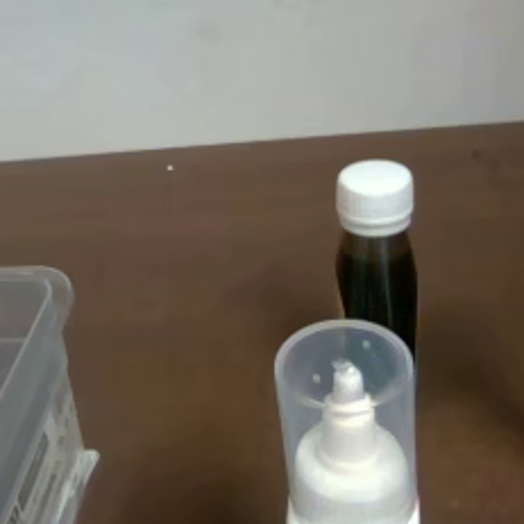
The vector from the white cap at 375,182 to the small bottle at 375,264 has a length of 1.3 in.
